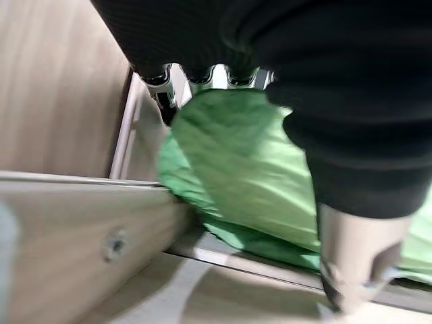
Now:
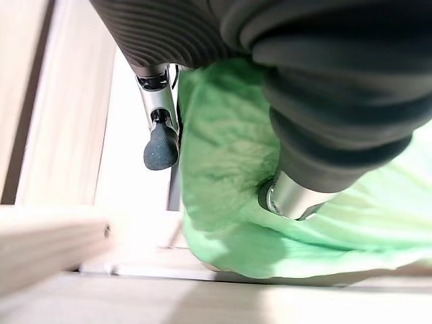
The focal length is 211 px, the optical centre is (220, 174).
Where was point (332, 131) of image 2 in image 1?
on the gripper
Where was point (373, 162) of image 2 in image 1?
on the gripper
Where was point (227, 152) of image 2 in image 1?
moved
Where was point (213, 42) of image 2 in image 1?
on the gripper
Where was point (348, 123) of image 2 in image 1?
on the gripper
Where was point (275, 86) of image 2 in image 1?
on the gripper
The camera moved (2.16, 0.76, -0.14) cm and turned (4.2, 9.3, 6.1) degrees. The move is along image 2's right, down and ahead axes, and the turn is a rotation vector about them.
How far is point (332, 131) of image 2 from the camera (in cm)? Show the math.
Same point in image 1: it moves with the camera, so can't triangulate
Estimated depth ≈ 5.5 cm
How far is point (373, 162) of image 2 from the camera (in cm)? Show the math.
Same point in image 1: it moves with the camera, so can't triangulate
Estimated depth ≈ 5.8 cm
